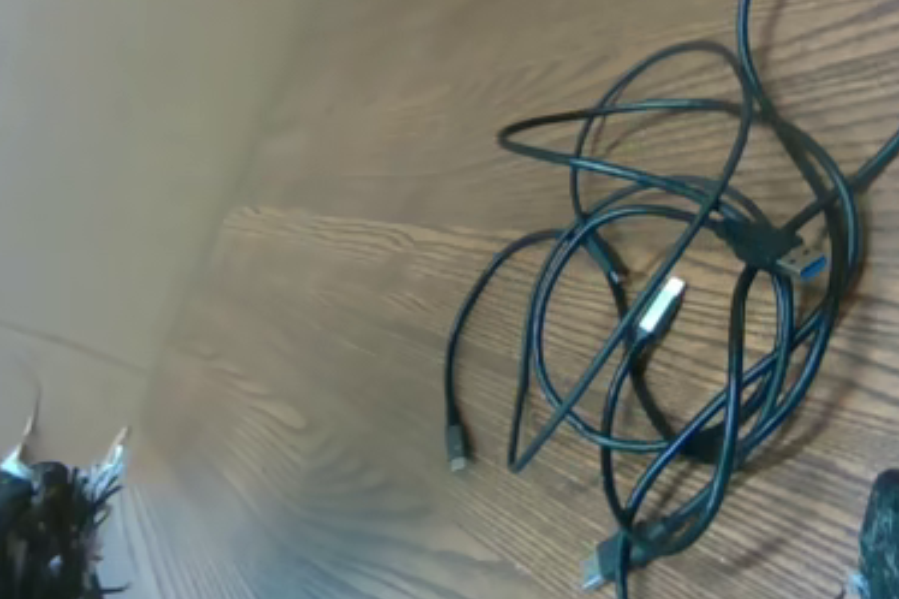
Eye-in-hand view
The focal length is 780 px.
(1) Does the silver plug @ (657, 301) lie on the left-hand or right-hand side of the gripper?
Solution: right
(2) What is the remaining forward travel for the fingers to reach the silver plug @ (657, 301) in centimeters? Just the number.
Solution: 23.7
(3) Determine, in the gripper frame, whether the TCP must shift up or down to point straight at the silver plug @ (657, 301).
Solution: down
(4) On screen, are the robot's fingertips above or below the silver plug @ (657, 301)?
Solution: below
